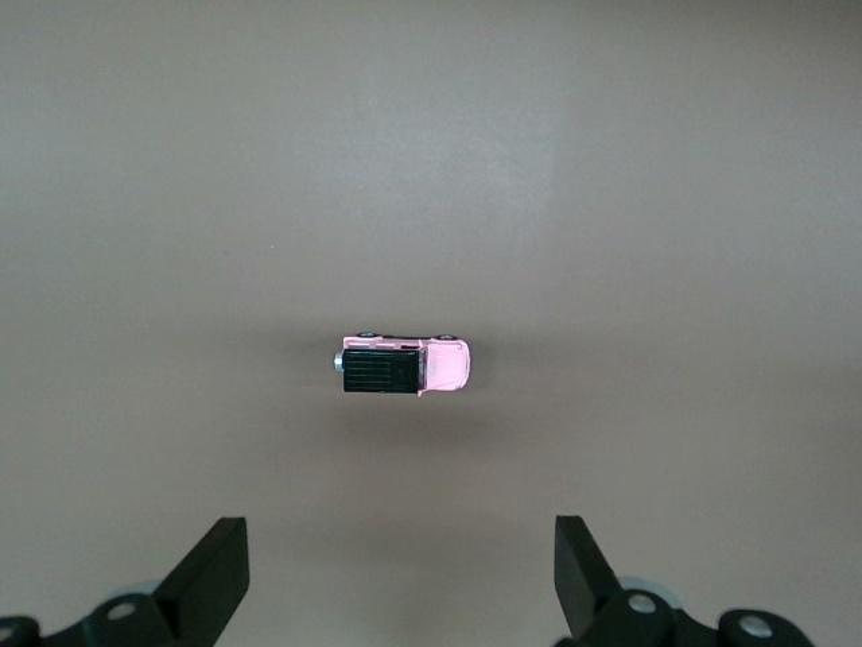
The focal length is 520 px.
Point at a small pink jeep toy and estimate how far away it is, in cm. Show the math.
Location: (375, 363)
Opposite edges: (334, 361), (469, 366)
Size in the image = √((469 − 334)² + (366 − 361)²) = 135 px
True size ≈ 13.0 cm
Distance = focal length × true size / size in the image = 520 × 13.0 / 135 = 50.1 cm
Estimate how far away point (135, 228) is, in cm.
51.4
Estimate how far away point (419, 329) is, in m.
0.535
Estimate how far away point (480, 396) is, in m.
0.548
